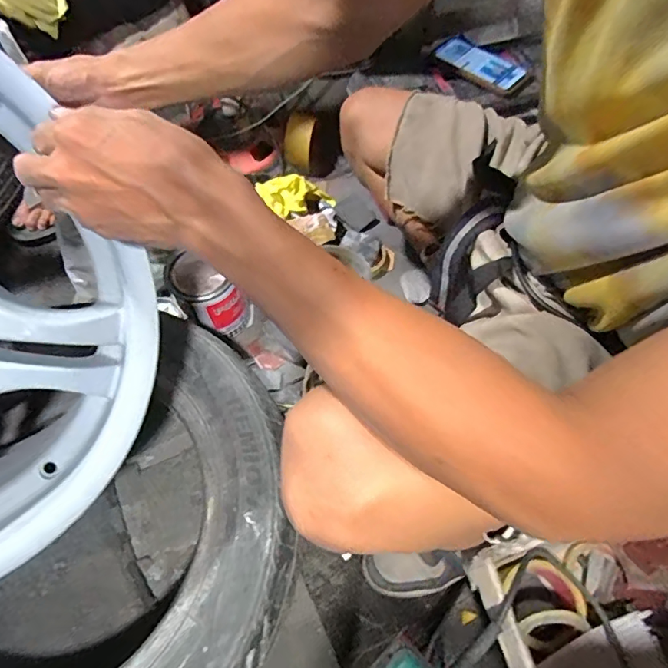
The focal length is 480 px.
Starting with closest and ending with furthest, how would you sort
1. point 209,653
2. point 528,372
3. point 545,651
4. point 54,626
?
point 528,372 < point 209,653 < point 545,651 < point 54,626

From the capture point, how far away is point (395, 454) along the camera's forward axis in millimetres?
264

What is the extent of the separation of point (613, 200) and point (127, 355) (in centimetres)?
37.7

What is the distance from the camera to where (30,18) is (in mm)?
583

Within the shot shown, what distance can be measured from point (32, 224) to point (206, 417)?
0.58 m

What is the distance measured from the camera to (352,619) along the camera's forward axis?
23.70 inches

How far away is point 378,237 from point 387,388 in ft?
2.12

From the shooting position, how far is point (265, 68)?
43.6 cm

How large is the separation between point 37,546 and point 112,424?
113 mm

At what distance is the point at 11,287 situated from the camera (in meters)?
0.83

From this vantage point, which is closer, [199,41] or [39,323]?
[39,323]

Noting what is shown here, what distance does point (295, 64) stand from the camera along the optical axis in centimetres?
42.2

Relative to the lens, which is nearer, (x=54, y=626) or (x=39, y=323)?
(x=39, y=323)

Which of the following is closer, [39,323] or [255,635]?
[39,323]

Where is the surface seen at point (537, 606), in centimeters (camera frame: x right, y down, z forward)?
(24.8, 33.1, 58.3)

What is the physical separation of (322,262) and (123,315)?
23.2 centimetres

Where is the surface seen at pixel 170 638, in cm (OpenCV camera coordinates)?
(-15.8, 29.3, 46.2)

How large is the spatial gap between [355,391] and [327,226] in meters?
0.64

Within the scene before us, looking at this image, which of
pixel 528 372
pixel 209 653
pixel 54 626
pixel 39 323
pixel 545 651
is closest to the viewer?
pixel 528 372

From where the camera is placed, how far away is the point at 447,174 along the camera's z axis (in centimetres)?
59.1

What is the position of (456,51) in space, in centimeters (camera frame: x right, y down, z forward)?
(20.8, -47.8, 81.4)

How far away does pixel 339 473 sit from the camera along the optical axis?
262mm

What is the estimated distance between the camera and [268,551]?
18.97 inches
